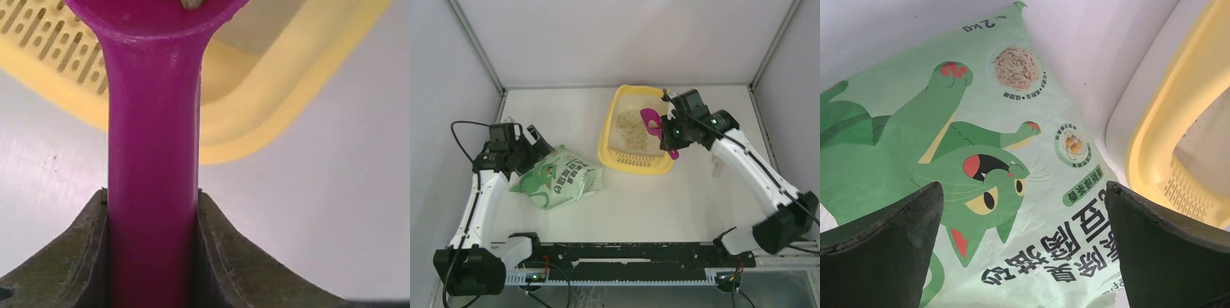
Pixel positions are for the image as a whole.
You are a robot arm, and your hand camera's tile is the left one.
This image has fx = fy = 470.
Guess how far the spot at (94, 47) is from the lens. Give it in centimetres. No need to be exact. 26 cm or so.
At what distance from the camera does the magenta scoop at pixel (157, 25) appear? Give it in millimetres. Around 105 mm.
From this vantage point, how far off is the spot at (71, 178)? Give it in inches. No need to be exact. About 15 in.
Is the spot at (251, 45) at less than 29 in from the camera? Yes.
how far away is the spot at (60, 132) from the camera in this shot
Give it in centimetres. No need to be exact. It's about 37 cm away.
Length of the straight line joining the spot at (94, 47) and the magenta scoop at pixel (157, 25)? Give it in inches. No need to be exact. Looks like 6 in.
